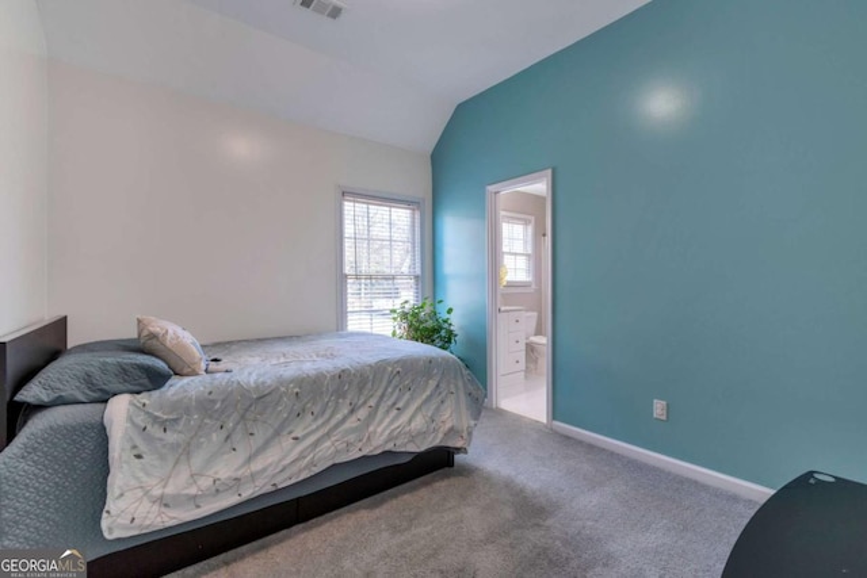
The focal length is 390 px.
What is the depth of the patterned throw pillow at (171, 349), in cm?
190.4
